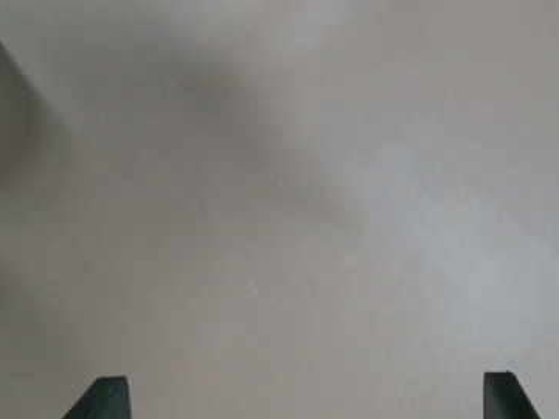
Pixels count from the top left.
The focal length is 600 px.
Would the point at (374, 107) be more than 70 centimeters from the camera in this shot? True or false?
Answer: False.
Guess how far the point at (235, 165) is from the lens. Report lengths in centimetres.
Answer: About 39.3 centimeters from the camera.
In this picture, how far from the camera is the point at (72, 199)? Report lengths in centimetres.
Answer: 40.2 centimeters.
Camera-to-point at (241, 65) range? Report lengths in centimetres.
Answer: About 38.4 centimeters from the camera.
